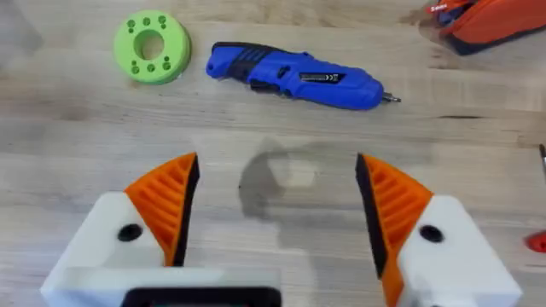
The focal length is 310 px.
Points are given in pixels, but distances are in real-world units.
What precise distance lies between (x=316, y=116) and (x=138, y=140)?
0.223 m

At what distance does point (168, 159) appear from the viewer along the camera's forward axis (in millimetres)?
388

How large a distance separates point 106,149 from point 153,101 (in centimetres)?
8.4

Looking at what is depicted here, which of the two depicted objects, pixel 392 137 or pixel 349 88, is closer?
pixel 349 88

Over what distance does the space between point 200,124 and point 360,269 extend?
0.863 feet

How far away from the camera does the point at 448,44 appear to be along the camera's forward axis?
381mm

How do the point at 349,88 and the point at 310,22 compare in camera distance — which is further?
the point at 310,22

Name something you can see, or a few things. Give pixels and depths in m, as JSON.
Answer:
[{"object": "disc", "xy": [153, 47], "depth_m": 0.391}, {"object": "screwdriver", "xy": [293, 77], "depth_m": 0.344}]

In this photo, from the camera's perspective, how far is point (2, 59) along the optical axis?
1.311 feet

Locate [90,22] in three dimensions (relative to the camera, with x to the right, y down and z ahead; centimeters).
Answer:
(-23.7, -16.2, 39.8)

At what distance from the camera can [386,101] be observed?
1.252 ft

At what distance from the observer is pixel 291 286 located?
1.238 ft

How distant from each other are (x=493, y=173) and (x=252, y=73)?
31.1cm

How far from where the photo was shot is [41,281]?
38.7 cm

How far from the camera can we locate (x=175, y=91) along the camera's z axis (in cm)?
39.1

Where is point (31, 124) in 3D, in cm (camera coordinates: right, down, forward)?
(-31.2, -3.1, 39.5)

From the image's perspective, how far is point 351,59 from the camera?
0.385 metres

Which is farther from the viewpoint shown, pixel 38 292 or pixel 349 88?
pixel 38 292
